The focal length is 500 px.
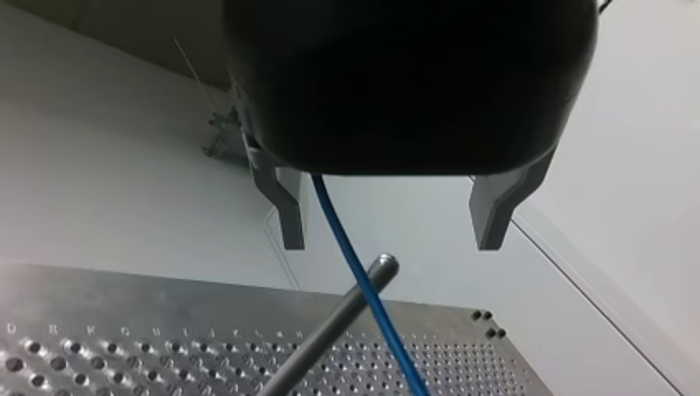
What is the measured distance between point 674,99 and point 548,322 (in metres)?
0.628

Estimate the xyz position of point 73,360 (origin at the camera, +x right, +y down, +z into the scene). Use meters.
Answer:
(-0.152, 0.079, 0.271)

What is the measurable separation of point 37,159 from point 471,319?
1.275 m

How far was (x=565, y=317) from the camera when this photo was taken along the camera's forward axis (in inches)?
41.75

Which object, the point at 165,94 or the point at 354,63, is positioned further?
the point at 165,94

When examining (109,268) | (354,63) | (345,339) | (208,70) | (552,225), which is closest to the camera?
(354,63)

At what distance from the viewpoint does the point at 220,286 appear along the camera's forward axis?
1.283 feet

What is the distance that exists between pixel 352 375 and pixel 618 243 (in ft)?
3.382

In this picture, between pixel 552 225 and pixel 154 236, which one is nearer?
pixel 552 225

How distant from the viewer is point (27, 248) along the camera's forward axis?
111.1cm

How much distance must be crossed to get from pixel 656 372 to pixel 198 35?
2264mm

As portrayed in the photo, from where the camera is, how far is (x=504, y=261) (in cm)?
117.7

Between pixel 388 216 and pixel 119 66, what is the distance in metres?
1.415

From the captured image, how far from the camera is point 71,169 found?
1.421m

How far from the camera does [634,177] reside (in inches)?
48.43

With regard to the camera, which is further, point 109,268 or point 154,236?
point 154,236

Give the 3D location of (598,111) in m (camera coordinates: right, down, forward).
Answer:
(0.641, -0.271, 1.331)

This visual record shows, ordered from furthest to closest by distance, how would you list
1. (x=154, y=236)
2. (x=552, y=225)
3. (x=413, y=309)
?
(x=154, y=236) → (x=552, y=225) → (x=413, y=309)

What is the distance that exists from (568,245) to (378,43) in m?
1.328

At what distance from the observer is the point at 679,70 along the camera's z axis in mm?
1211

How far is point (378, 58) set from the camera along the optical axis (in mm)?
73

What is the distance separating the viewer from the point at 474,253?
4.057ft

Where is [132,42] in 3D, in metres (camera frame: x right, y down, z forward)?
(-1.000, -0.771, 2.260)
